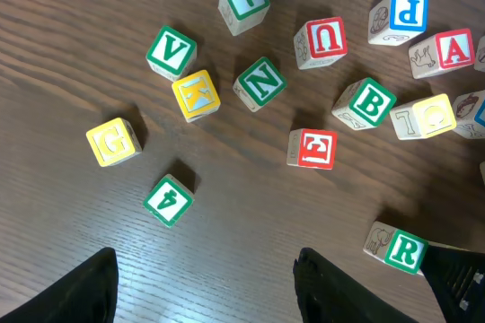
Which of the green-edged block seen at x=169, y=201 and the yellow cube seen at x=195, y=91 is the closer one to the gripper's fingertips? -> The green-edged block
In the camera image, is the yellow block seen at x=432, y=109 up or down from the green-edged block seen at x=169, y=201? -> Up
in this photo, which way does the yellow block seen at x=432, y=109 have to slide to end up at the green-edged block seen at x=169, y=201: right or left? -> Left
Would a 300 millimeters advance along the gripper axis move the fingertips beyond the level of the yellow block seen at x=432, y=109? -> Yes
